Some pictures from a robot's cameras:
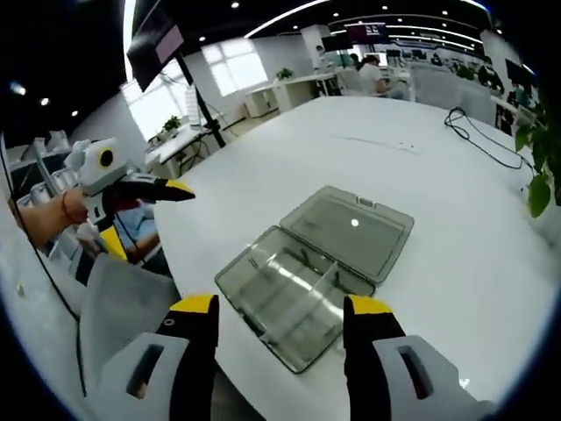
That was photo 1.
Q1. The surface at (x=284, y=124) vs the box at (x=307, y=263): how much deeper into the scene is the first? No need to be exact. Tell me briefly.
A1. About 52 cm further away.

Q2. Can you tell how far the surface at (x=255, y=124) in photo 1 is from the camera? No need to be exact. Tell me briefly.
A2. About 383 cm.

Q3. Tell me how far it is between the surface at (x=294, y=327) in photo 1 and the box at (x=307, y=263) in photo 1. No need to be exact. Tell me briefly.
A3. Best guess: 9 cm.

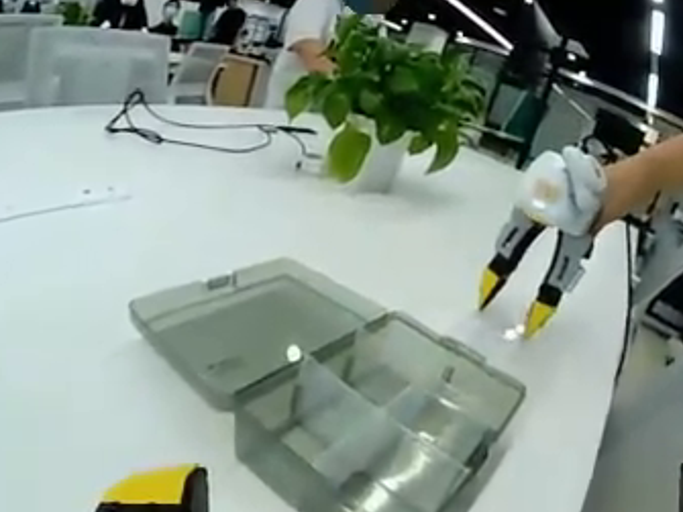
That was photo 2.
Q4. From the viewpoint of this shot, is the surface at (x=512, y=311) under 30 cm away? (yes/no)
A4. No.

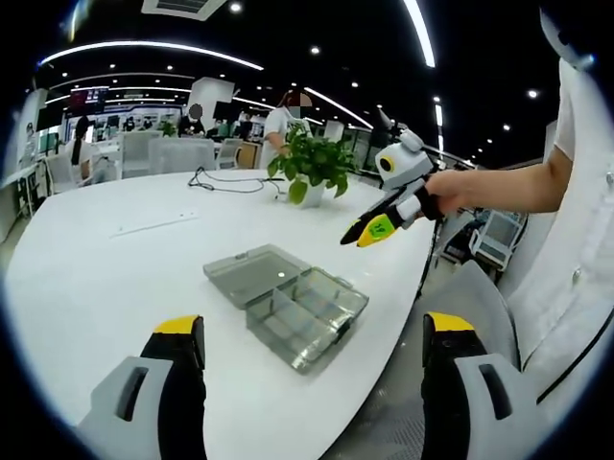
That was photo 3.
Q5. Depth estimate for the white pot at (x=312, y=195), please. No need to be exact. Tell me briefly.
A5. The camera is 78 cm from the white pot at (x=312, y=195).

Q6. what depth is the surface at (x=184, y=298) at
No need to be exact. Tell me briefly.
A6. About 26 cm.

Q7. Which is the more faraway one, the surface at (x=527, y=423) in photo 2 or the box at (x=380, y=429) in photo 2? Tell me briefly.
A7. The more distant is the surface at (x=527, y=423) in photo 2.

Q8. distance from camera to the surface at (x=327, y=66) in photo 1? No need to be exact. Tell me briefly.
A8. 296 cm or so.

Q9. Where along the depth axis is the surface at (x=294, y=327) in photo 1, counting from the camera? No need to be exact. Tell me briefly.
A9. Roughly 19 cm.

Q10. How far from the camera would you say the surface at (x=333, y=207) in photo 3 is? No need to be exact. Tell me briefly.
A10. About 89 cm from the camera.

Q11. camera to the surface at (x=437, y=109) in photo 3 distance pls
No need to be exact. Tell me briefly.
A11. I'd estimate 330 cm.

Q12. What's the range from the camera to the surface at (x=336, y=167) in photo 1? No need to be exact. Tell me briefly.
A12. The camera is 40 cm from the surface at (x=336, y=167) in photo 1.

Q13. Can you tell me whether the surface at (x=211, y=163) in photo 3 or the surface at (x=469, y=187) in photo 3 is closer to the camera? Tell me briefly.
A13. The surface at (x=469, y=187) in photo 3 is nearer the lens.

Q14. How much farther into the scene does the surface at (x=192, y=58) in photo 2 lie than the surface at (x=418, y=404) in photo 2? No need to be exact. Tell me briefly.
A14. by 223 cm

